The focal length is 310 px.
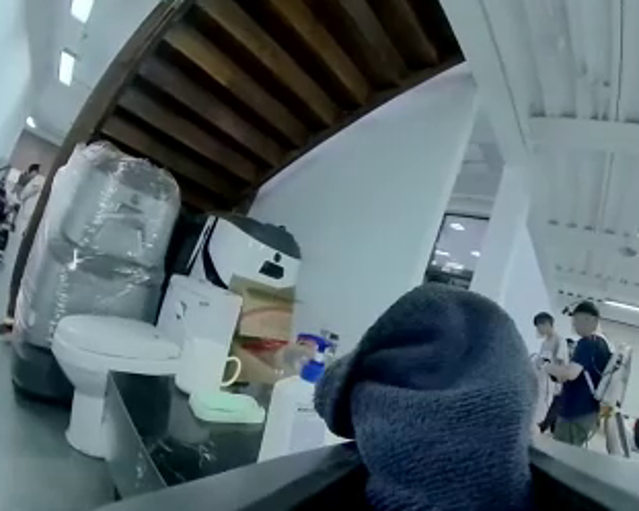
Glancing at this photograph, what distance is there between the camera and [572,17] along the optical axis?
1080 millimetres

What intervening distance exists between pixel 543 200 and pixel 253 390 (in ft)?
11.041

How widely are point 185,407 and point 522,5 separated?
2.162 meters

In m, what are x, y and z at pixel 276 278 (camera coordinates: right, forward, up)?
(-0.239, 1.797, -0.123)

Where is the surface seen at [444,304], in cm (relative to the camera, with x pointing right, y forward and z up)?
(3.7, 8.8, -1.5)

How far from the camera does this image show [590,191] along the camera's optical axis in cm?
220.9

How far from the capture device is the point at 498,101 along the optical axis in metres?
1.667

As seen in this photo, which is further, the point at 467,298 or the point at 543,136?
the point at 543,136

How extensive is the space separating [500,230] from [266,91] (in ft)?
6.286

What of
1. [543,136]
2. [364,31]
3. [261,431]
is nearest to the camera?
[261,431]

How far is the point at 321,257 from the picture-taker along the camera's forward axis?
1971 mm

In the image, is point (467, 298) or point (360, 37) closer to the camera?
point (467, 298)

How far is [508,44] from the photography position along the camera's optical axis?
1345 mm

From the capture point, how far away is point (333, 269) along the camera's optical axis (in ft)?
6.140

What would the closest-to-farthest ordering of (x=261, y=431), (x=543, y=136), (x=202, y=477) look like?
(x=202, y=477) → (x=261, y=431) → (x=543, y=136)

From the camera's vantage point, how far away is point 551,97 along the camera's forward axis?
1636mm

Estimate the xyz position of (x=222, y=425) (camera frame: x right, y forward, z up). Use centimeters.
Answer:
(-17.2, 48.7, -26.8)

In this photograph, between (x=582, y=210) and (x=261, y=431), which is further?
(x=582, y=210)

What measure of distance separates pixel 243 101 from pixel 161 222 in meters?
0.974

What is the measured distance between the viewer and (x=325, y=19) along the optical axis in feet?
5.365

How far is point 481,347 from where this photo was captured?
0.077 meters

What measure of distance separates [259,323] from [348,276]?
561mm

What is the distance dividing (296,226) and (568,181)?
250.0cm
